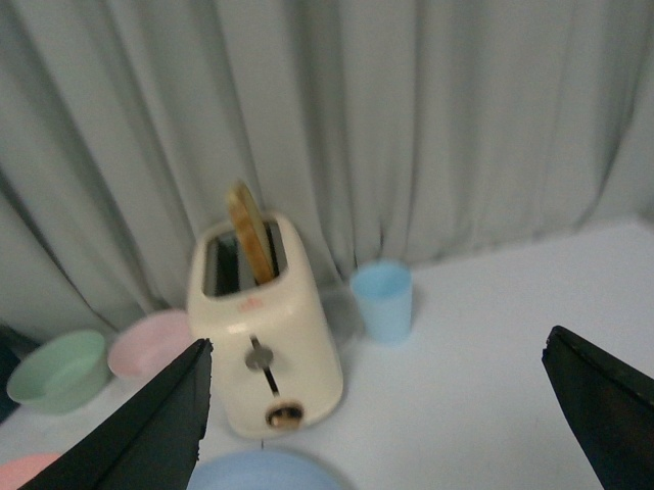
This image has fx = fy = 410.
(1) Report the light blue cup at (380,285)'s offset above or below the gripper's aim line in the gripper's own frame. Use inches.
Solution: Down 9.2 in
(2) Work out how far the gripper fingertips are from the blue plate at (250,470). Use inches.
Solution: Roughly 13.9 in
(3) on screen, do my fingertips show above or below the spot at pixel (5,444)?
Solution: Above
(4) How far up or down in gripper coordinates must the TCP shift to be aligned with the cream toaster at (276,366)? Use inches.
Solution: Down 8.4 in
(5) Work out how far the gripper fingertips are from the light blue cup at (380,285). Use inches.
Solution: Roughly 17.0 in
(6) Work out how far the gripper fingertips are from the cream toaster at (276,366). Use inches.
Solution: Roughly 11.6 in
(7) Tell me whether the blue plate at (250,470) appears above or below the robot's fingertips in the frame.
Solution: Below
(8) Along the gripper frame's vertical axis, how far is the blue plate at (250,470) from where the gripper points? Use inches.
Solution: Down 12.1 in
